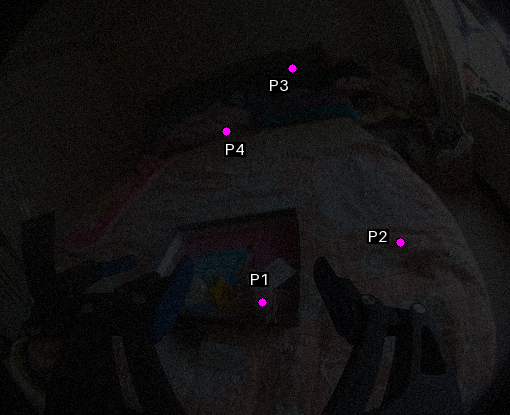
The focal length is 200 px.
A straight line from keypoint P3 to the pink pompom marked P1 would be 205.7 cm long.
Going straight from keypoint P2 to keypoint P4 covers 127.5 cm.
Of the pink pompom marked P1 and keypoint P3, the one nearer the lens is the pink pompom marked P1.
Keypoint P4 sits 129.5 cm from the camera.
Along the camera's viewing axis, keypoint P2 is 27.0 cm out.
